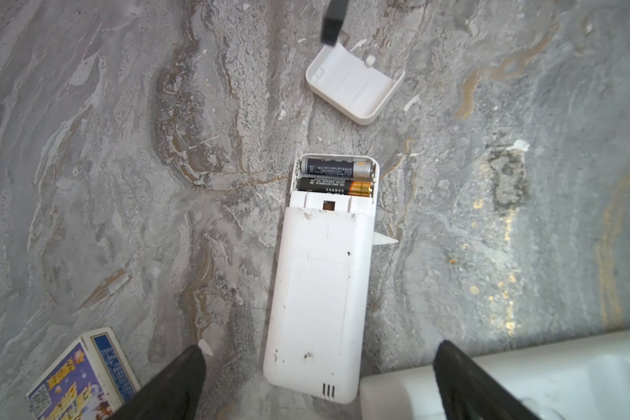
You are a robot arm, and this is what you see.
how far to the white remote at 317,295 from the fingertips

0.040 m.

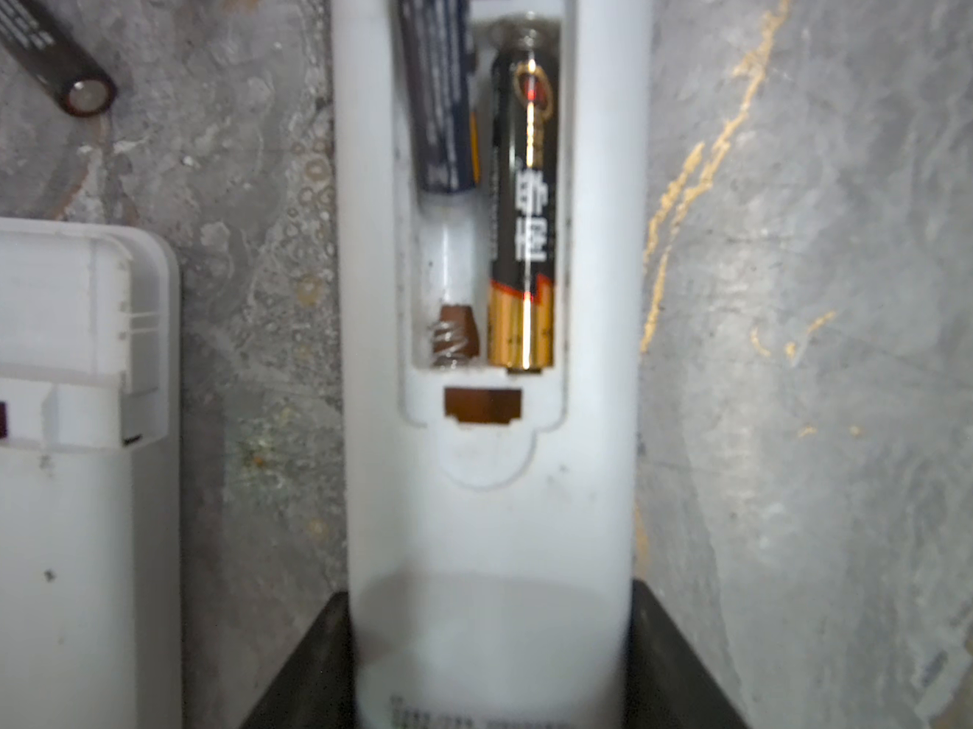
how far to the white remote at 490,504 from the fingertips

0.032 m.

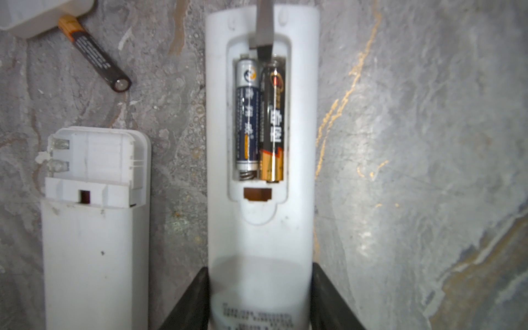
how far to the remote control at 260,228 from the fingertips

0.033 m.

